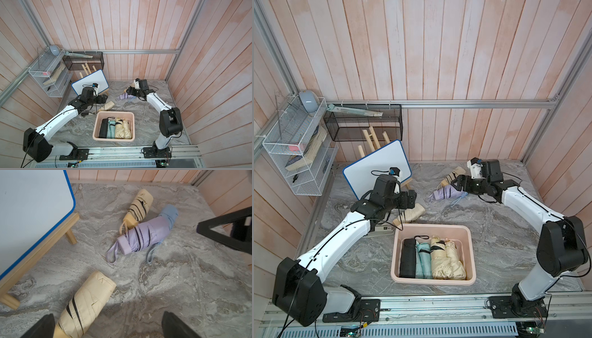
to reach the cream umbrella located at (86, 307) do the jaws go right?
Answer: no
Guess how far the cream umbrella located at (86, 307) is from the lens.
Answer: 9.7 inches or so.
